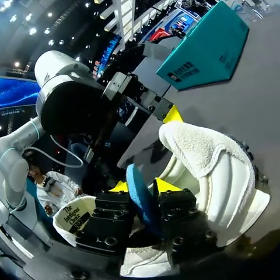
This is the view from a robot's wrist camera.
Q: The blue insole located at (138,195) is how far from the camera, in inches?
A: 3.4in or so.
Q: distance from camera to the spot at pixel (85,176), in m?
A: Looks like 2.728m.
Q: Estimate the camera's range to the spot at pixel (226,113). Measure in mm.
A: Roughly 189mm.
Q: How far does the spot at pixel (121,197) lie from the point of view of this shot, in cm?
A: Approximately 8.3cm.
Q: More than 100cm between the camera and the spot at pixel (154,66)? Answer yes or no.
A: yes
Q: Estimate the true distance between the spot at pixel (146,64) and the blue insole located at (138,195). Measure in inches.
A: Around 105.7in.
